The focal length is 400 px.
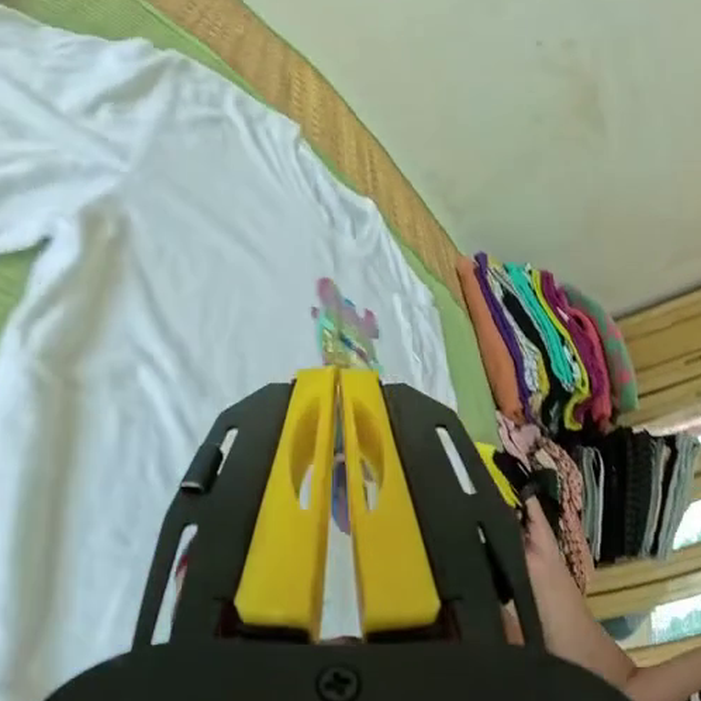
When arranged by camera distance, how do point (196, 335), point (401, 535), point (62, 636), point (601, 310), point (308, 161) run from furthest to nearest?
point (601, 310) > point (308, 161) > point (196, 335) > point (62, 636) > point (401, 535)

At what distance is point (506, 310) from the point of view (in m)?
1.073

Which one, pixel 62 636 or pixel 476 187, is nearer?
pixel 62 636

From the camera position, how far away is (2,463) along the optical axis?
13.9 cm

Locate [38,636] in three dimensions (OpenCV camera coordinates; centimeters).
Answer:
(-14.6, 13.1, 11.8)

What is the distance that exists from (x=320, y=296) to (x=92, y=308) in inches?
10.93

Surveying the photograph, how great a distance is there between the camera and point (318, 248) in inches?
19.71

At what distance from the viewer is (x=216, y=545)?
0.220 feet

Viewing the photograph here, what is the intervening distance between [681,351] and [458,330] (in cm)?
149.2

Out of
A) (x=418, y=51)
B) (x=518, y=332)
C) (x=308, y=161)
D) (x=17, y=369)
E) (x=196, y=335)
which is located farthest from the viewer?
(x=518, y=332)

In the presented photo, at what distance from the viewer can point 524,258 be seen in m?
1.412

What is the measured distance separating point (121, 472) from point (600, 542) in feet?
5.149

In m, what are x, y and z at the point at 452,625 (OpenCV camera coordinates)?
(0.018, 0.047, 0.057)

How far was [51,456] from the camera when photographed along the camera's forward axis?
0.164 meters

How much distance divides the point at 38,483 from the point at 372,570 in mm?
182

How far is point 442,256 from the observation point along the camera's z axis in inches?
43.04

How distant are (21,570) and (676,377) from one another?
7.290 ft

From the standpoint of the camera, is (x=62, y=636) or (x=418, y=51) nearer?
(x=62, y=636)

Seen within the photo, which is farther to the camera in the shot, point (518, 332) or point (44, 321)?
point (518, 332)

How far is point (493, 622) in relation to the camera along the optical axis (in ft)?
0.181

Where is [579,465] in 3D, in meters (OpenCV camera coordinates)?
(0.867, 0.416, 1.318)

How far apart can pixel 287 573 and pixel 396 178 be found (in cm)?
103.5

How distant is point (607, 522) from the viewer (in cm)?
120.0
